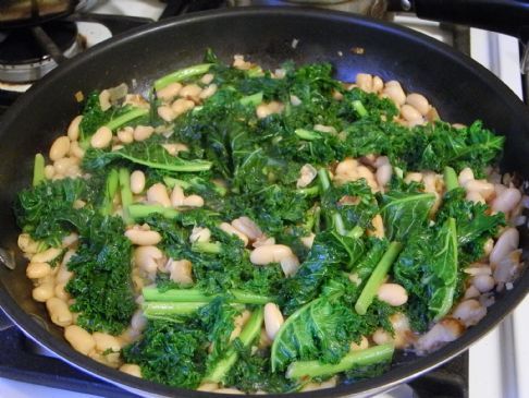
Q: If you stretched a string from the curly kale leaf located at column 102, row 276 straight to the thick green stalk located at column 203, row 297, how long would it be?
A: Just about 2.0 inches.
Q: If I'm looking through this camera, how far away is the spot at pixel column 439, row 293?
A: Approximately 17.7 inches.
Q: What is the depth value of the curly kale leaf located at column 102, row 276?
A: Looks like 18.4 inches.
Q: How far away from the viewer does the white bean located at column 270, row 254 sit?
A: It's 18.4 inches away.
